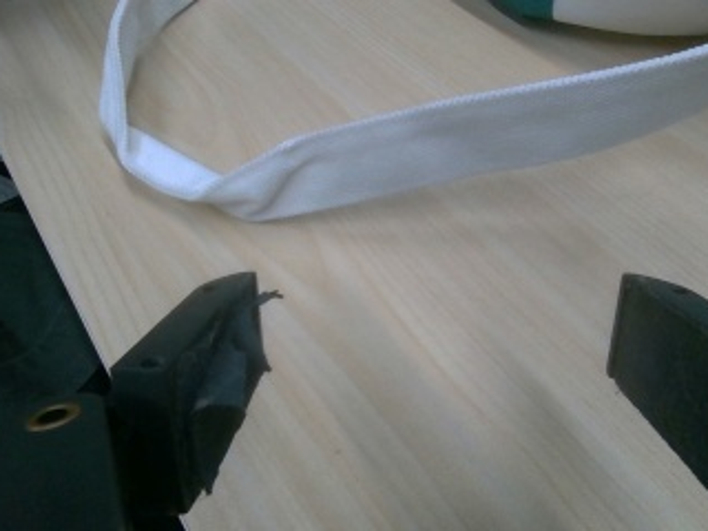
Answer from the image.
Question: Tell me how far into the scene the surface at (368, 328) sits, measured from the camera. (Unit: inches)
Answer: 5.5 inches.

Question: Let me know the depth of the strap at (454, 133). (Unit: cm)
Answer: 13.4 centimetres.

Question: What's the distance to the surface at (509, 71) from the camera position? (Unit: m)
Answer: 0.183 metres.

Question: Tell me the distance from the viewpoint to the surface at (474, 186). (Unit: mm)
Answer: 159 millimetres.

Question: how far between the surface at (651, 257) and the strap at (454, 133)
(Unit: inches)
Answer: 2.8 inches.

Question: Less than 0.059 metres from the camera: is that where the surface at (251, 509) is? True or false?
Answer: False.

